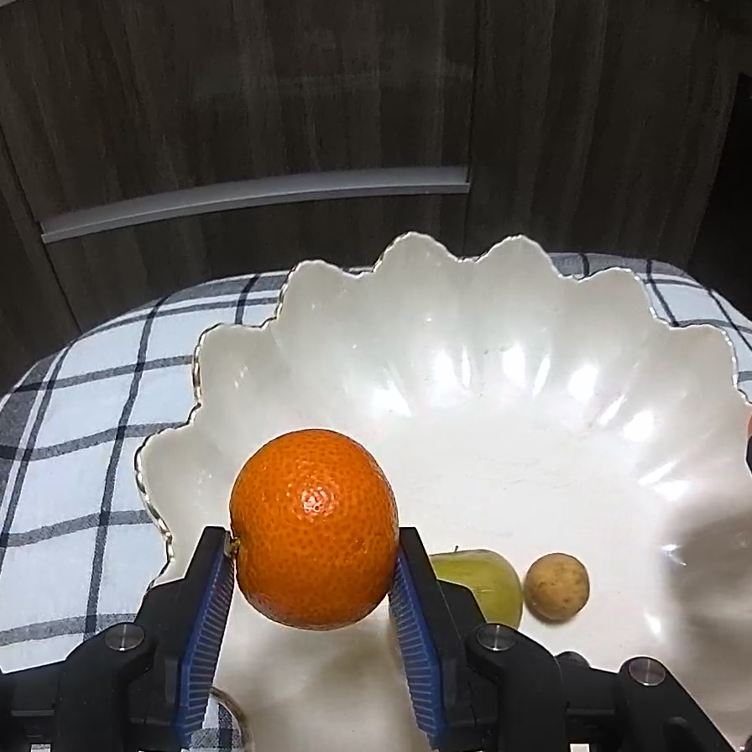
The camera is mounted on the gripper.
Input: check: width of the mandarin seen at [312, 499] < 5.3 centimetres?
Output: Yes
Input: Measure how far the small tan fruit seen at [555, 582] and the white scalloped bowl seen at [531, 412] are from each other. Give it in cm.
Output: 10.7 centimetres
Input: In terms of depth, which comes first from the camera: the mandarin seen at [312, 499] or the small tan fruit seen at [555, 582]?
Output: The mandarin
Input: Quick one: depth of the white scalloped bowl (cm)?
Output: 25.4 centimetres
